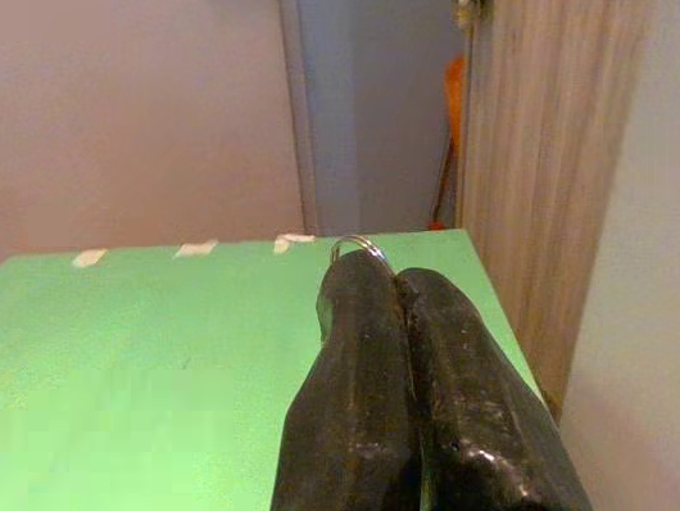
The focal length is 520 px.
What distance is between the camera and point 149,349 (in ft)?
1.584

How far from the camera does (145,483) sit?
0.353 meters

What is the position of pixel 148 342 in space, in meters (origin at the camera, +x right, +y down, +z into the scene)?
(-0.181, 0.082, 0.493)

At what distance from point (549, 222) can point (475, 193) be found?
21.5 centimetres

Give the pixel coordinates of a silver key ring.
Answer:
(362, 243)

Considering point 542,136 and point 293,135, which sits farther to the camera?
point 293,135

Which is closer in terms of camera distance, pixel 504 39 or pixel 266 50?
pixel 504 39

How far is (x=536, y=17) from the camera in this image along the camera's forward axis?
0.586 metres

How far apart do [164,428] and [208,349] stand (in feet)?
0.296

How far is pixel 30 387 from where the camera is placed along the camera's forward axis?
1.504 feet

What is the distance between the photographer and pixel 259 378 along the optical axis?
1.409 ft

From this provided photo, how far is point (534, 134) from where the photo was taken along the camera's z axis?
636 millimetres

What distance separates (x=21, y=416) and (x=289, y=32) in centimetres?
74.4

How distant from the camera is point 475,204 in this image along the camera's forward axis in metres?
0.836

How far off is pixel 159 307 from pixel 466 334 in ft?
1.708

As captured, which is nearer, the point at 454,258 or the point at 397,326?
the point at 397,326

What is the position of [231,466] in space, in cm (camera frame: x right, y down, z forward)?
(-7.4, 14.5, 35.6)

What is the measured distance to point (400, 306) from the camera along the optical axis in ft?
0.271
